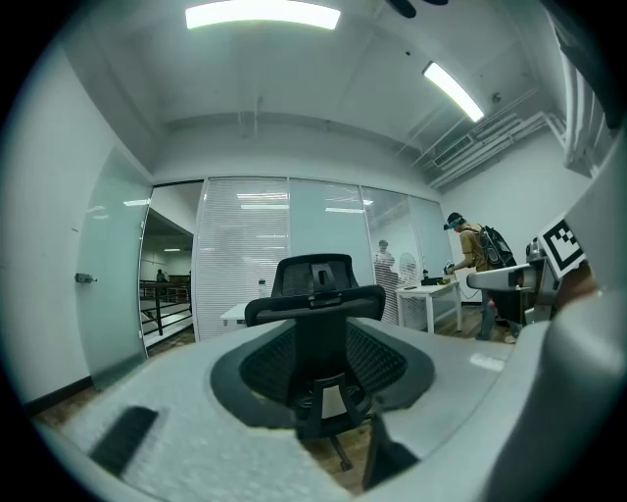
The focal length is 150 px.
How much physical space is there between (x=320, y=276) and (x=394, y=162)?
307.5cm

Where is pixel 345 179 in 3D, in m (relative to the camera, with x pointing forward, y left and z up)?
(2.044, -0.435, 1.029)

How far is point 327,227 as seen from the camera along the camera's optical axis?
1.839 m

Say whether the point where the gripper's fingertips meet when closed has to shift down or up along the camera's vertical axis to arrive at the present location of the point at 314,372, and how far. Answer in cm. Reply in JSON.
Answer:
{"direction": "down", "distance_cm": 37.0}

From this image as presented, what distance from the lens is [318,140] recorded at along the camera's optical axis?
2079 mm

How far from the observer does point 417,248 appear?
2.173 meters

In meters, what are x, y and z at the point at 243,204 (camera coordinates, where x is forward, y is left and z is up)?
(1.635, 0.870, 0.543)

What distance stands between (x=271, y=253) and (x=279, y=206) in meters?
0.587

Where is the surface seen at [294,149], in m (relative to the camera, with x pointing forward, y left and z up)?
(1.932, 0.317, 1.479)

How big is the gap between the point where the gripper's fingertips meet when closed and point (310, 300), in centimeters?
33.4

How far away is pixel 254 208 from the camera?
5.444 ft

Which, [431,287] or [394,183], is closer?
[431,287]

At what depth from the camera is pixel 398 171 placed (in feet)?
7.942

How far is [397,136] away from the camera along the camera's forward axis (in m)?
2.078

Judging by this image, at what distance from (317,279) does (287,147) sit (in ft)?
7.266

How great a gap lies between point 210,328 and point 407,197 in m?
3.472

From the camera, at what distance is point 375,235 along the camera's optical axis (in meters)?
1.998

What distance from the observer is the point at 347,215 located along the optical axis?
1.943 m

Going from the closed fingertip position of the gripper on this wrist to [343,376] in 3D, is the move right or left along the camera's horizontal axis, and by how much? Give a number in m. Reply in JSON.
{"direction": "right", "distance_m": 0.093}

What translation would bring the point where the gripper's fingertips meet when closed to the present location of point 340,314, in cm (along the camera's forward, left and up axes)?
(33.3, -7.0, -15.2)

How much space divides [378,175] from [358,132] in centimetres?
92.3

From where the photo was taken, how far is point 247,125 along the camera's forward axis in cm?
181.5

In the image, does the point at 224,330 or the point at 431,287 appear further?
the point at 431,287

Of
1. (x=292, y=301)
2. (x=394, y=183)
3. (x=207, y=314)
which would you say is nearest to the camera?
(x=292, y=301)

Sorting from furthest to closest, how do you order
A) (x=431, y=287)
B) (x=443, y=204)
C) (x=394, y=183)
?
(x=443, y=204) → (x=394, y=183) → (x=431, y=287)

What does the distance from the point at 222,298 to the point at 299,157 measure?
2.076m

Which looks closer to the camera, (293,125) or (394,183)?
(293,125)
